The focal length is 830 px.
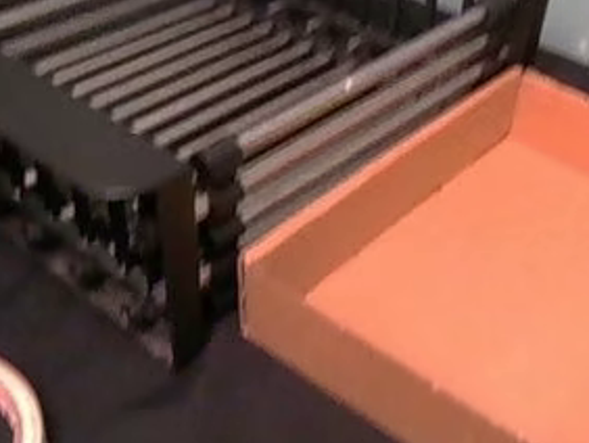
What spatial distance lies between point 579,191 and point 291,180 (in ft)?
0.540

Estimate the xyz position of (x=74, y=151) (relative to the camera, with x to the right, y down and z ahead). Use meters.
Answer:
(-0.067, -0.021, 0.262)

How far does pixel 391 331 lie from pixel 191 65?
21.3 cm

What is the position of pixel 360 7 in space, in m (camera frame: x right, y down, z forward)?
(0.039, -0.125, 0.488)

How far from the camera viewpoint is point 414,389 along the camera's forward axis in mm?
263

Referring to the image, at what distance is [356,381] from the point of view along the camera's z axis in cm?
28.4

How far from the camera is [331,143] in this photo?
0.330m

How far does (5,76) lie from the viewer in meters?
0.297

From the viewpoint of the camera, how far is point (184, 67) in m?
0.463

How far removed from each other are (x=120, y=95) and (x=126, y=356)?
171mm

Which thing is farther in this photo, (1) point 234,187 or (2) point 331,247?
(2) point 331,247

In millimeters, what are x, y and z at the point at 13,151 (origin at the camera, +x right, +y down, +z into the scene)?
(-111, -27, 343)

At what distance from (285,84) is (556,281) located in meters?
0.186

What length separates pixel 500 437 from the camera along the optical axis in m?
0.245

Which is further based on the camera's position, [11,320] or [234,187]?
[11,320]

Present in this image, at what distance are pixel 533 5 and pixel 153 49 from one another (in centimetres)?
21.3

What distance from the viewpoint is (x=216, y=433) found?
28.6 cm

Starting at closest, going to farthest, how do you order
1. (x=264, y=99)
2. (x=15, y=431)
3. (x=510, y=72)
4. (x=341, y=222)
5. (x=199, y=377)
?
(x=15, y=431), (x=199, y=377), (x=341, y=222), (x=510, y=72), (x=264, y=99)

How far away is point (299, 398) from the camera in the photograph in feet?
0.979

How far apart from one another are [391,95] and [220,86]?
0.129 metres

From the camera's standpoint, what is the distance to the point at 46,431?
28.7cm

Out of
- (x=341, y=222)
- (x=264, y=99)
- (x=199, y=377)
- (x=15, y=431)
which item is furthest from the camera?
(x=264, y=99)

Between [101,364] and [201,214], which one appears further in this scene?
[101,364]
